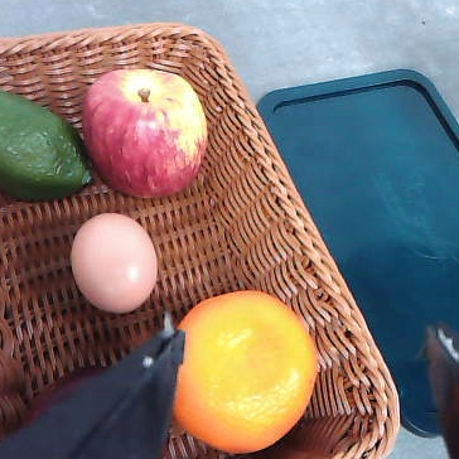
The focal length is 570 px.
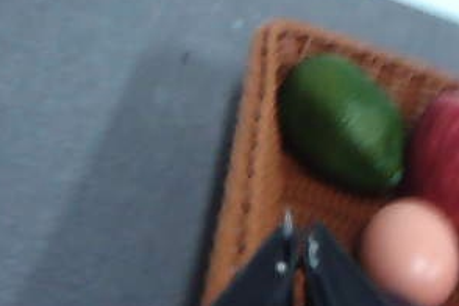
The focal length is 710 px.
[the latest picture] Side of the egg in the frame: right.
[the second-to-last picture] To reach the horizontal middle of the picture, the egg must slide right.
